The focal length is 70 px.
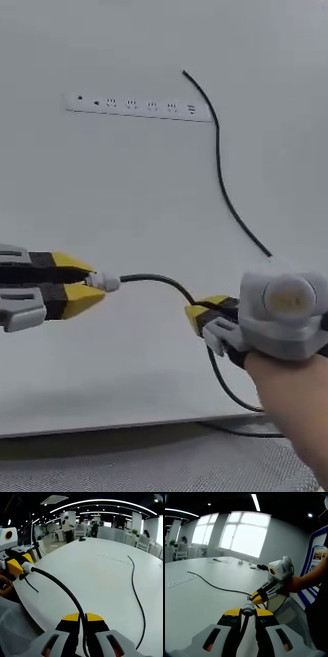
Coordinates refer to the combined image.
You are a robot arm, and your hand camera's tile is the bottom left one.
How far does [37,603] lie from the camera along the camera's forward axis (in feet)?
0.833

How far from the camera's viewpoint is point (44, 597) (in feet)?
0.916

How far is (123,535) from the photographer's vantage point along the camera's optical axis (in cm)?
81.8

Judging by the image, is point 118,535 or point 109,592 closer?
point 109,592

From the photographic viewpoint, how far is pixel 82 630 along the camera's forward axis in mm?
176

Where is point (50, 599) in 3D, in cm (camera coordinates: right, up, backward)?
(-12.9, -9.9, -27.2)

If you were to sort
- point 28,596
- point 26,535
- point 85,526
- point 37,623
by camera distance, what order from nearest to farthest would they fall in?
point 37,623 < point 28,596 < point 26,535 < point 85,526

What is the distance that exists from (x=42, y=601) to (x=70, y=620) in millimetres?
251

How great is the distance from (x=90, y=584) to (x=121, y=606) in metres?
0.172

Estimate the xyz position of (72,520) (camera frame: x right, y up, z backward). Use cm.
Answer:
(-63.8, 413.0, -417.3)

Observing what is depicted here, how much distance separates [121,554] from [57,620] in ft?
2.176

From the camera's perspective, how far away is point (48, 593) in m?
0.296

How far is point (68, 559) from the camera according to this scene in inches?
20.54

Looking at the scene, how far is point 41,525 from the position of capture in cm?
404.9

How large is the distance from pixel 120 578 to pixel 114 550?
39.6 cm

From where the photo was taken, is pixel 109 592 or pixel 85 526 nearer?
pixel 109 592

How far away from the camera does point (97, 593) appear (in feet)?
0.923
